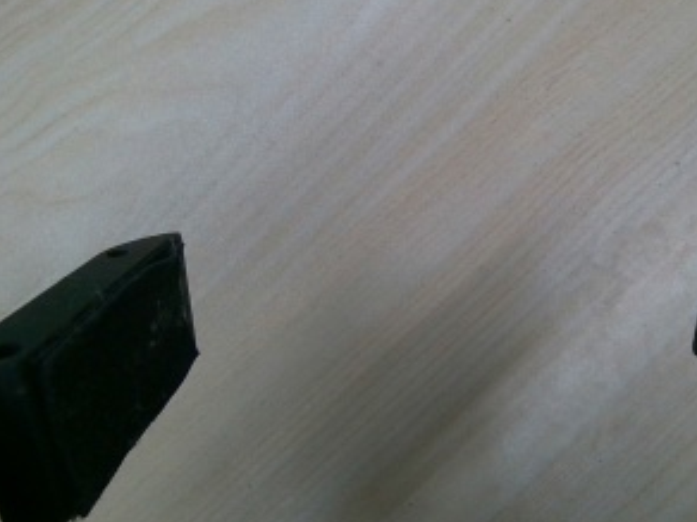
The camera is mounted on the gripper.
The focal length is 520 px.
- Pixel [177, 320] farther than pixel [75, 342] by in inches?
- 0.9 inches
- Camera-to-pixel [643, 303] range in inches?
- 5.2 inches
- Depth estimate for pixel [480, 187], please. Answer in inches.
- 5.4 inches
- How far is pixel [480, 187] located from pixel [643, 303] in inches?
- 2.2 inches
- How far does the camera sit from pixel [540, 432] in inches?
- 5.3 inches
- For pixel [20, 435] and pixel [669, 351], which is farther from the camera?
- pixel [669, 351]
